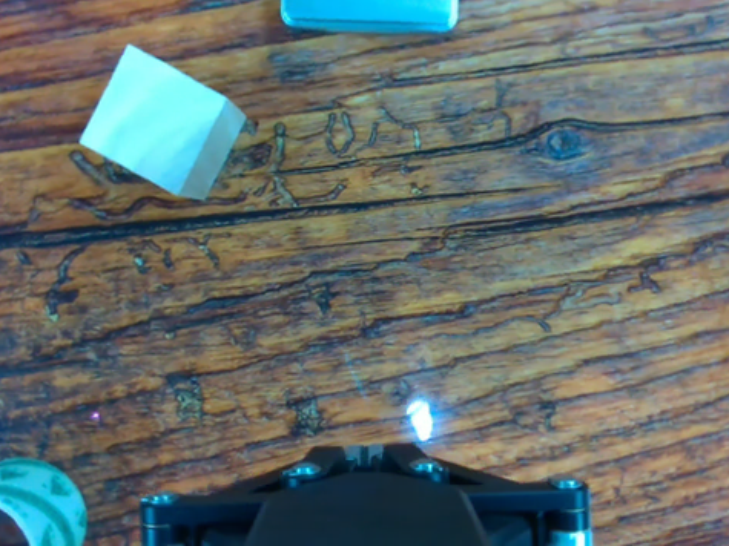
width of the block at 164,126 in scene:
7.4 centimetres
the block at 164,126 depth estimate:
37.3 centimetres
